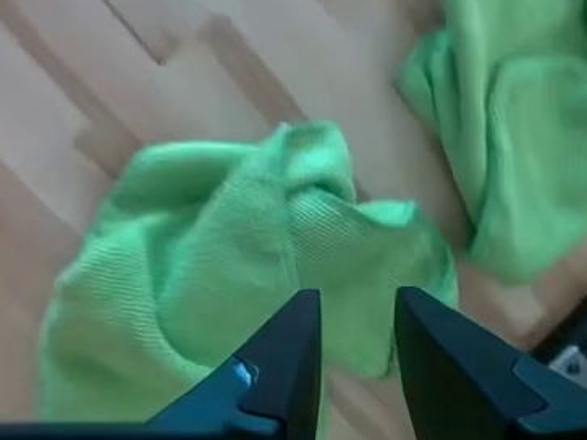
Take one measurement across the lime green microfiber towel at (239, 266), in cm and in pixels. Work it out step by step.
Actual size ≈ 20.7 cm
Opposite edges: (50, 301), (435, 230)
Size in the image = √((435 - 50)² + (301 - 230)²) = 391 px
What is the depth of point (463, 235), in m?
0.324
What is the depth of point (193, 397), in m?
0.063
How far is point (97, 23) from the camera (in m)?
0.259
